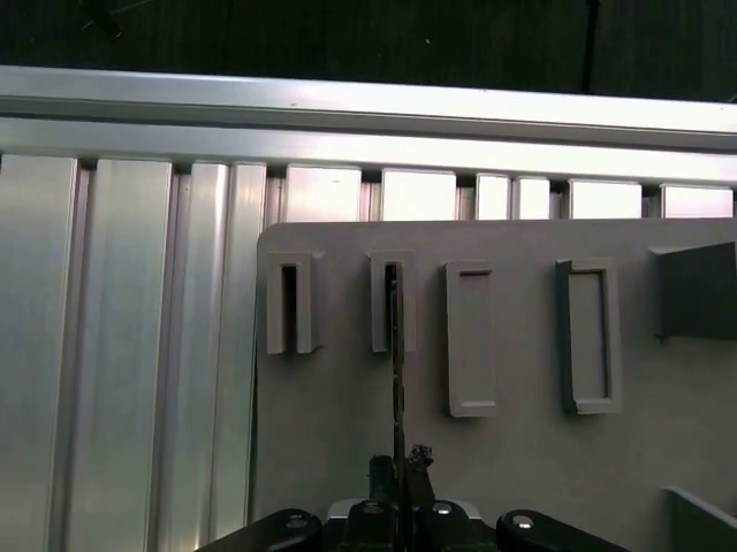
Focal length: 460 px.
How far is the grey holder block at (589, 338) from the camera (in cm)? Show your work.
Physical span ≈ 5.8 cm
Edge pixels: (586, 259), (592, 413)
Apparent span = √((592 - 586)² + (413 - 259)²) = 154 px
Depth = focal length · physical span / apparent span = 460 · 5.8 / 154 = 17.3 cm
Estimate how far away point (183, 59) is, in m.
1.003
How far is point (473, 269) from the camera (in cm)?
17.1
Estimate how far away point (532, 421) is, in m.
0.179
